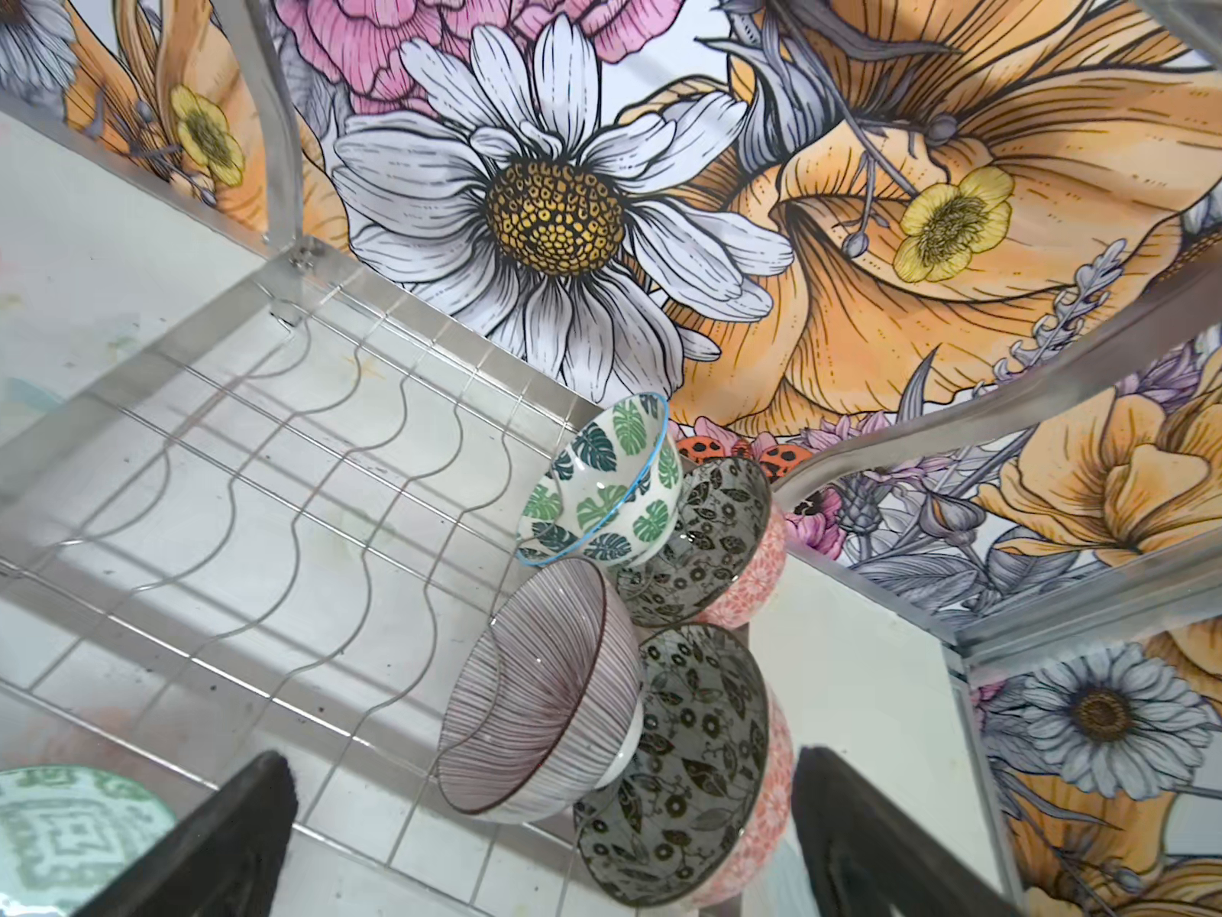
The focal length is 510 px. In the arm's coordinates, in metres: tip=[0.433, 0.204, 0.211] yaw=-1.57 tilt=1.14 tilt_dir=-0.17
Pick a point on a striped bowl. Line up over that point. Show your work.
Striped bowl: at (560, 759)
Where the gripper would land: (385, 853)
Error right in the picture ≈ 0.041 m
Error up in the picture ≈ 0.020 m
Picture right, in the arm's axes = (cos(yaw), sin(yaw)) = (cos(-1.57), sin(-1.57)) = (0.001, -1.000)
Picture up, in the arm's axes = (-sin(yaw), cos(yaw)) = (1.000, 0.001)
Move = error right × picture right + error up × picture up = 0.041 × (0.001, -1.000) + 0.020 × (1.000, 0.001) = (0.020, -0.041) m
Goal = tip + move = (0.433, 0.204) + (0.020, -0.041) = (0.453, 0.163) m
Length of the move = √(0.020² + (-0.041)²) = 0.046 m
Lined up already (within 0.02 m)? 0.046 ≥ 0.02, so no
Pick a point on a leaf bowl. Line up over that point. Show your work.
Leaf bowl: at (570, 513)
Where the gripper would land: (385, 853)
Error right in the picture ≈ 0.089 m
Error up in the picture ≈ 0.182 m
Picture right, in the arm's axes = (cos(yaw), sin(yaw)) = (cos(-1.57), sin(-1.57)) = (0.001, -1.000)
Picture up, in the arm's axes = (-sin(yaw), cos(yaw)) = (1.000, 0.001)
Move = error right × picture right + error up × picture up = 0.089 × (0.001, -1.000) + 0.182 × (1.000, 0.001) = (0.182, -0.089) m
Goal = tip + move = (0.433, 0.204) + (0.182, -0.089) = (0.615, 0.115) m
Length of the move = √(0.182² + (-0.089)²) = 0.203 m
Lined up already (within 0.02 m)? 0.203 ≥ 0.02, so no
